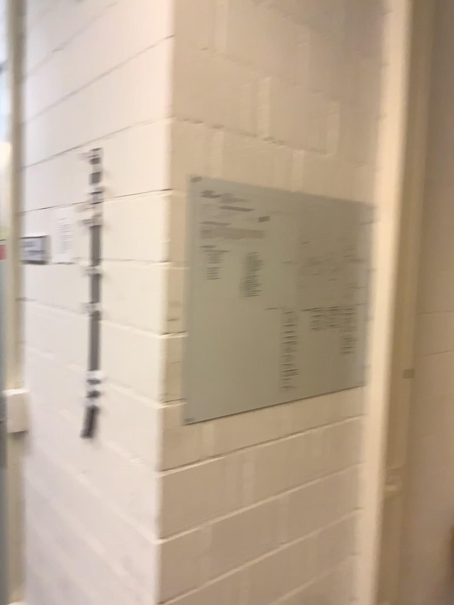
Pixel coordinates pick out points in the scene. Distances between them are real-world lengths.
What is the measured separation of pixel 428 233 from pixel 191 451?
1.02 metres

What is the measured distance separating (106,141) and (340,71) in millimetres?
617

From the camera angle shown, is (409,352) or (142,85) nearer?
(142,85)

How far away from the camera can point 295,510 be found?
1.31 meters

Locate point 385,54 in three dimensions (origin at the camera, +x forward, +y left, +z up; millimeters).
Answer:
(1371, -434, 659)

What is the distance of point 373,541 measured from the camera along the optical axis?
1535mm

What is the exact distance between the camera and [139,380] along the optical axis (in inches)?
47.1

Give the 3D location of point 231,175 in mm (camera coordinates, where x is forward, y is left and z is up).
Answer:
(1087, -12, 262)

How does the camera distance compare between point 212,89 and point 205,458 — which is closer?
point 212,89

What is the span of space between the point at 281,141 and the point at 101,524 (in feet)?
3.73

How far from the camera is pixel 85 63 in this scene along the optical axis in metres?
1.42

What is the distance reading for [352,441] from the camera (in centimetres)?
144

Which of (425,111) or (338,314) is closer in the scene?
(338,314)

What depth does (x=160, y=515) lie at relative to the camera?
109 centimetres

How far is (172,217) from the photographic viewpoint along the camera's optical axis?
3.64ft

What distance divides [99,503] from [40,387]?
0.55 m

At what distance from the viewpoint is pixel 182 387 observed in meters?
1.06

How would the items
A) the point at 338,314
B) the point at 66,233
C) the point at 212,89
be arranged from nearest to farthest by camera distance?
1. the point at 212,89
2. the point at 338,314
3. the point at 66,233

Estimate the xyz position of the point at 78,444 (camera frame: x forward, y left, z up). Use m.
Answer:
(1.56, 0.46, -0.46)

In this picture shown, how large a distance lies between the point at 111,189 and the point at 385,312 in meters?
0.85

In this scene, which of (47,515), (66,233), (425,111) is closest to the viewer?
(425,111)

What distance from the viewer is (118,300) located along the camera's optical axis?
4.00ft

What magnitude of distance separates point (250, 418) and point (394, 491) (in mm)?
647
